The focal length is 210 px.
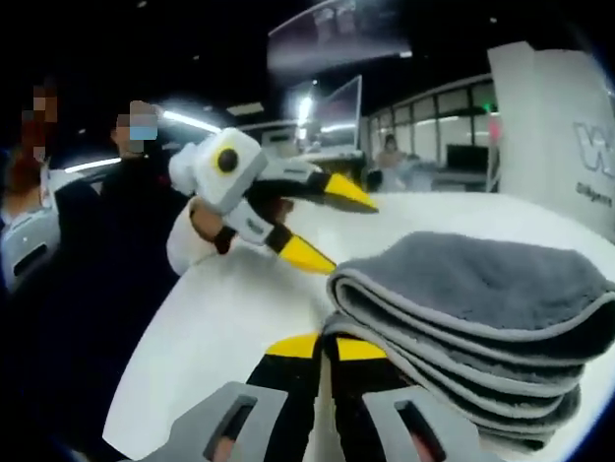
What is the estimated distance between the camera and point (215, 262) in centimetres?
27.8

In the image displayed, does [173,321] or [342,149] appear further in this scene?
[342,149]

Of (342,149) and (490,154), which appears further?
(490,154)

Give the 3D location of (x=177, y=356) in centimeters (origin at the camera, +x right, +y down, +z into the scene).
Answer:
(-10.8, 10.0, 12.3)

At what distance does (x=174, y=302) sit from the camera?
19.2 cm

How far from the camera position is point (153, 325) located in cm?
15.5

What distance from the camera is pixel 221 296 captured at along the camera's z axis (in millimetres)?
201

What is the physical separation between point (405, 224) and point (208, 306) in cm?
35.3

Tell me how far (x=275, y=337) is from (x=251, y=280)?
0.09m

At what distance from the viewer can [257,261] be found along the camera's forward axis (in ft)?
0.88

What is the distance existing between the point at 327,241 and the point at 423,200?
40.2cm

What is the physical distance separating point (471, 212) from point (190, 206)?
0.61 meters

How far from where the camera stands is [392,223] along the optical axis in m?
0.38

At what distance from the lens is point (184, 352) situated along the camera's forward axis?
12.8 cm

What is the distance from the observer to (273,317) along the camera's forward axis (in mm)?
167

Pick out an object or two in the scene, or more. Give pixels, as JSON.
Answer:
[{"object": "white panel", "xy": [573, 142]}]

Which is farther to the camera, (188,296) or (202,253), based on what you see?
(202,253)

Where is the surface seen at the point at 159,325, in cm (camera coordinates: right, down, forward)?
(-15.1, 9.3, 15.6)
